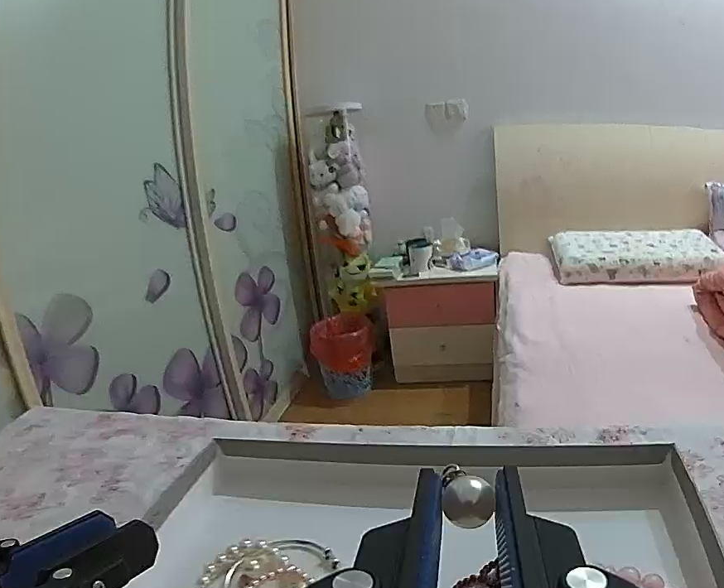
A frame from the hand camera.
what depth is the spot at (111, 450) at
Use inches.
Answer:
17 inches
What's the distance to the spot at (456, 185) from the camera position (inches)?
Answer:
86 inches
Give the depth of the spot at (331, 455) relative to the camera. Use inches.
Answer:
13 inches
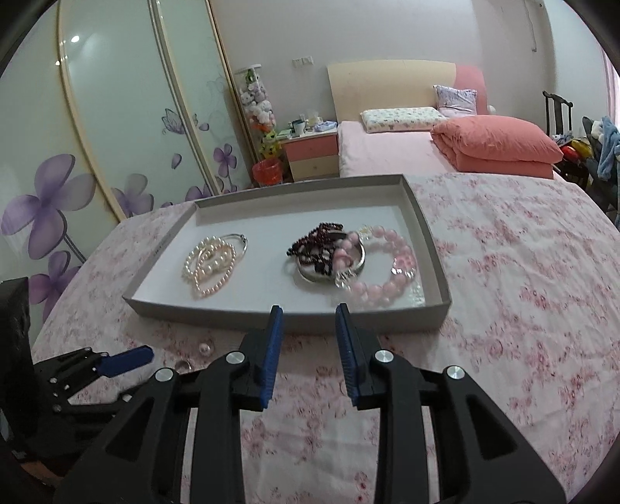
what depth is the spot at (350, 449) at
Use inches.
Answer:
4 inches
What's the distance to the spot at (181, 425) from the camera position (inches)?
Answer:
2 inches
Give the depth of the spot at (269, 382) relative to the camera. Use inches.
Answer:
3 inches
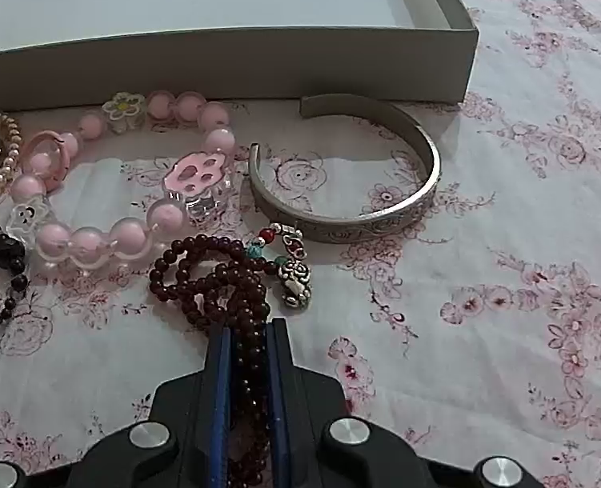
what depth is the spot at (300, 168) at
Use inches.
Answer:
7 inches
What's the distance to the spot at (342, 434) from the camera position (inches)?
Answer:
3 inches
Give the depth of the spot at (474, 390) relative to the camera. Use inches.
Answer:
5 inches
